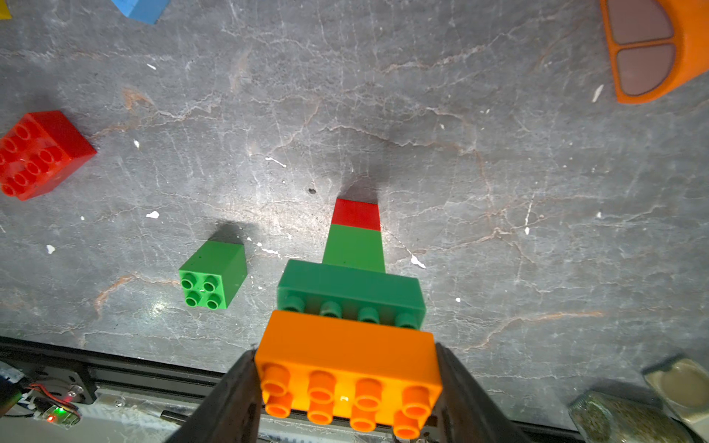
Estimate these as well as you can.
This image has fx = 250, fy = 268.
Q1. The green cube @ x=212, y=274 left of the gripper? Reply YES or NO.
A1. YES

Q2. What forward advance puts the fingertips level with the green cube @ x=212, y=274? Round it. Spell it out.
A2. eight centimetres

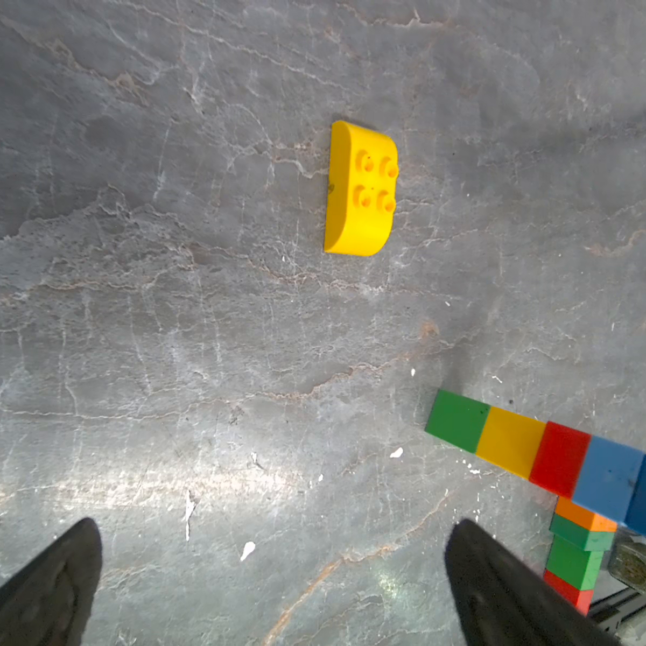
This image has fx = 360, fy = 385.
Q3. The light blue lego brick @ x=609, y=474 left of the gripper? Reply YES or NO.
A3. NO

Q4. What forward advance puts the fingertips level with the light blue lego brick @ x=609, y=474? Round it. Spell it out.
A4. six centimetres

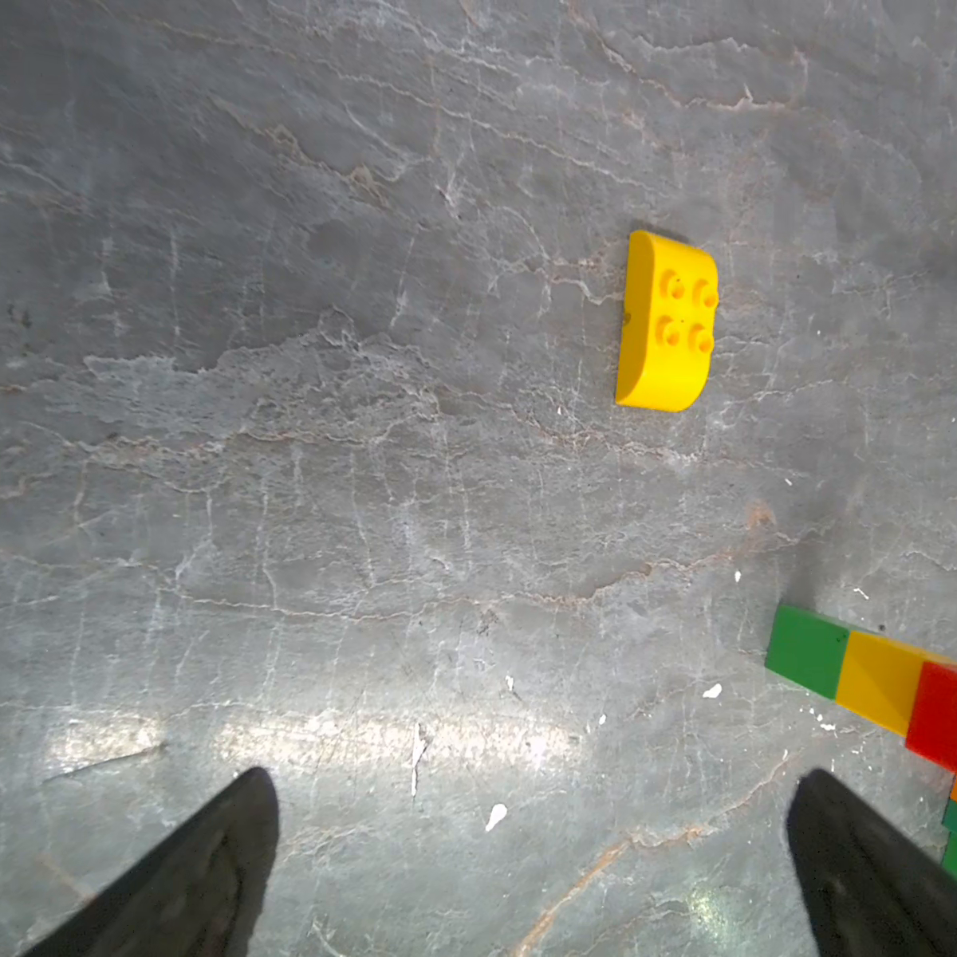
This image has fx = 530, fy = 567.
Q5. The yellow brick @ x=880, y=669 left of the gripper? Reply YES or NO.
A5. NO

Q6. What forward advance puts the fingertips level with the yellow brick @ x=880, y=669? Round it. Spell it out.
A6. ten centimetres

